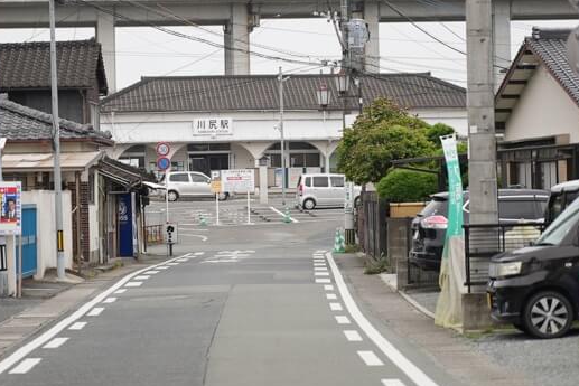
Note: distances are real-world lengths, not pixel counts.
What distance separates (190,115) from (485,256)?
171 feet

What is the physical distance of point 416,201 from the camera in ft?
97.8

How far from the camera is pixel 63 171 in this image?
32.5 metres

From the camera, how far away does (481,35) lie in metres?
16.5

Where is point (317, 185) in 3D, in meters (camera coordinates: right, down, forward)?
(1.43, -0.41, 62.50)

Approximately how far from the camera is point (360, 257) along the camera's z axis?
116 feet

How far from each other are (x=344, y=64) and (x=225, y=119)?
26.5 meters

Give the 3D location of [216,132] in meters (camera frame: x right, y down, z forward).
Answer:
(-4.00, -3.32, 66.64)

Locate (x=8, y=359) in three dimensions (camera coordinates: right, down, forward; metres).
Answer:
(-3.15, 1.87, 13.60)

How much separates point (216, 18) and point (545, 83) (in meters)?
29.4

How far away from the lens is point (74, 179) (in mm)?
33018

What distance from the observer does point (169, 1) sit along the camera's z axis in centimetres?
5652

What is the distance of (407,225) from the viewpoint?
84.6ft

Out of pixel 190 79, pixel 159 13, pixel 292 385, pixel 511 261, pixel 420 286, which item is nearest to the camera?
pixel 292 385

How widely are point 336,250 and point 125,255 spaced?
7.03 metres

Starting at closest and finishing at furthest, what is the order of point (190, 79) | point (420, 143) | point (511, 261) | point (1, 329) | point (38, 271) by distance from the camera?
point (511, 261) < point (1, 329) < point (38, 271) < point (420, 143) < point (190, 79)

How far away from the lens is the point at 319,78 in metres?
69.7

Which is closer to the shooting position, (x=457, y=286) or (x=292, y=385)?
(x=292, y=385)

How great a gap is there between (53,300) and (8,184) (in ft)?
7.78

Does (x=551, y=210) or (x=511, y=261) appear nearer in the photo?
(x=511, y=261)

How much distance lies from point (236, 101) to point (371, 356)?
5485 centimetres

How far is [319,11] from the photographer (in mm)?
57428

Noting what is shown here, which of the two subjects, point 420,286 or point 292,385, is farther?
point 420,286
